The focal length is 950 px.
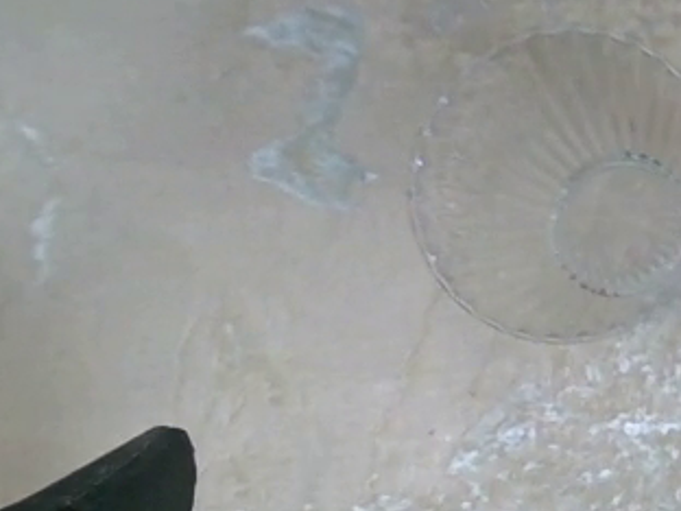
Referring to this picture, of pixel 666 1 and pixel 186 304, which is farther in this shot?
pixel 186 304

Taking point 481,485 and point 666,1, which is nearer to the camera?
point 666,1

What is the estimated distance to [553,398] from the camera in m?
0.30

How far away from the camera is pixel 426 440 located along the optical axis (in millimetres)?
303

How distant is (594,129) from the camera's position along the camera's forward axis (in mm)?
283

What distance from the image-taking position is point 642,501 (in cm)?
30.1

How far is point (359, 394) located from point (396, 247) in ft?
0.16

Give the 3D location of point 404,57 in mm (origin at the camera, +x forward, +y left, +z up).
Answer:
(284, -20, 57)

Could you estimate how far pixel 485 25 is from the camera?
0.28 m

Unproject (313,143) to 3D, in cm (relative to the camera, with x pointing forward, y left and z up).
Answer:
(29.0, 0.7, 3.3)

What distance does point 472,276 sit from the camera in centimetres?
29.3

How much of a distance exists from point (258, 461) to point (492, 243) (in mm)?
103

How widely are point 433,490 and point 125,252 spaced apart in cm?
12.2

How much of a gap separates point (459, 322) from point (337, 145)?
0.215 feet

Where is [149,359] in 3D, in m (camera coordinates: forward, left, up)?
(0.305, 0.058, -0.033)

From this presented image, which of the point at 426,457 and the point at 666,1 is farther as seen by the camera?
the point at 426,457

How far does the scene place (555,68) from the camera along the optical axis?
0.28m

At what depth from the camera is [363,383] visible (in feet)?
0.99

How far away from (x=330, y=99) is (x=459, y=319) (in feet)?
0.25

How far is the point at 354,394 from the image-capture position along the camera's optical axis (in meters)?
0.30

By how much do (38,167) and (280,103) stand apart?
7.4 cm
